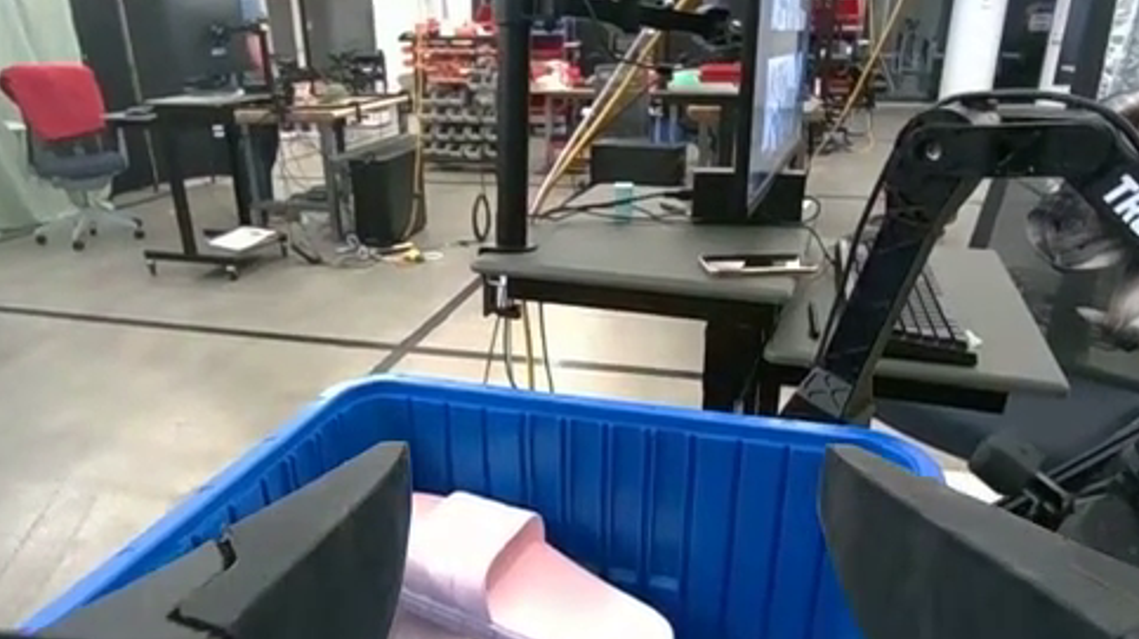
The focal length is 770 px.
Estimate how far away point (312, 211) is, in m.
4.903
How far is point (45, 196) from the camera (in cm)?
501.5
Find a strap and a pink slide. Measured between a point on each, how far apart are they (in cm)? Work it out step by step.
Strap: pixel (472, 526), depth ≈ 56.7 cm
Pink slide: pixel (491, 585), depth ≈ 54.7 cm
Gap across the image ≈ 4.1 cm
Depth gap = 56.7 - 54.7 = 2.0 cm
Total distance = √(gap across the image² + depth gap²) = √(4.1² + 2.0²) = 4.6 cm
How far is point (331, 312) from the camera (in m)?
3.710
